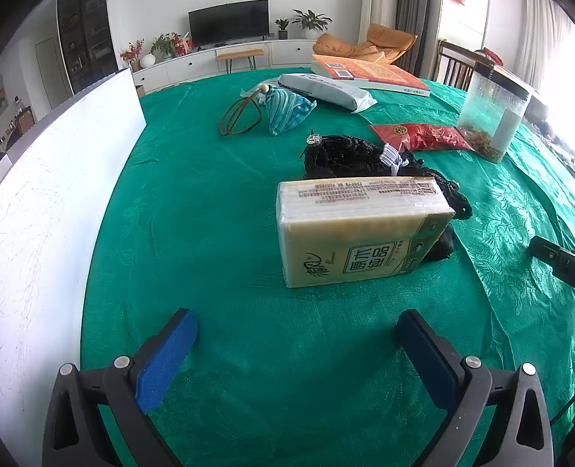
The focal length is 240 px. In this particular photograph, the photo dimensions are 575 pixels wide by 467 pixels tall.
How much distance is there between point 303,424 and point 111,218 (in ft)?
0.667

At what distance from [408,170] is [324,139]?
5.9 cm

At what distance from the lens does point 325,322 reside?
0.357 ft

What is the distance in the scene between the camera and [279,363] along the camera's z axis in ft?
0.319

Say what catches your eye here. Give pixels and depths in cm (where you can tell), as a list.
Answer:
- brown cord [249, 101]
- black lace garment [354, 160]
- green tablecloth [216, 218]: 15.4 cm
- beige tissue pack [358, 229]: 8.6 cm
- white bin wall [44, 195]

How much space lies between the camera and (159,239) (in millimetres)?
145

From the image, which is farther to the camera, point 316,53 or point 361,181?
point 316,53

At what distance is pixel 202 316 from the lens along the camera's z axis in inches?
4.42

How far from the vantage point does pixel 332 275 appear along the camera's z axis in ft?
0.368

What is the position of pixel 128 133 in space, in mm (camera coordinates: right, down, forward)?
(-196, -125, 223)

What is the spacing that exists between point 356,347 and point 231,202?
122 millimetres

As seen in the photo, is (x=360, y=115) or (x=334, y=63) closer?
(x=360, y=115)

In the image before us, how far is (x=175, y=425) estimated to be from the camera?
0.245 feet

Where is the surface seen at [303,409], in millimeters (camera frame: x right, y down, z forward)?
(6, 77, 83)

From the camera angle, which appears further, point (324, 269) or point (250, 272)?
point (250, 272)

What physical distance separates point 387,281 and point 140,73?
3.120 meters

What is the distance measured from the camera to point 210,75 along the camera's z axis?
209.3 centimetres

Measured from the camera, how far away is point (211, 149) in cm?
21.1
